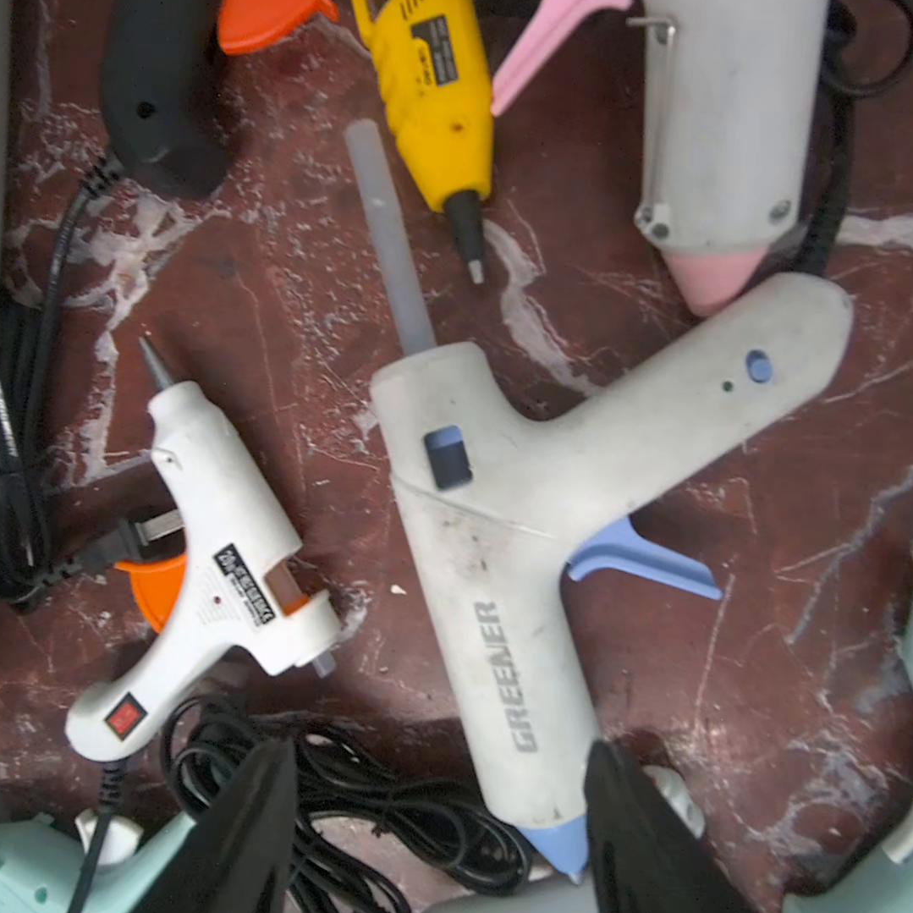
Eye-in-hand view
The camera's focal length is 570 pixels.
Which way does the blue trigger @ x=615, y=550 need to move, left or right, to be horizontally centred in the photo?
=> Left.
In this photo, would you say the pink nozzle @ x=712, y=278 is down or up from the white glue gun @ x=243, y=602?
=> Up.
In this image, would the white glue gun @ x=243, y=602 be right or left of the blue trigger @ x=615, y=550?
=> Left.
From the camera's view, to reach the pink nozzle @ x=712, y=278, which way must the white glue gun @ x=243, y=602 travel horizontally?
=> Right.
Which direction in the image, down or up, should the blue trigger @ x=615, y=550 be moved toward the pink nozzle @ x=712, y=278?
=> Up.
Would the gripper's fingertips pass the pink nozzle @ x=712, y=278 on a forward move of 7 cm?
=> No.
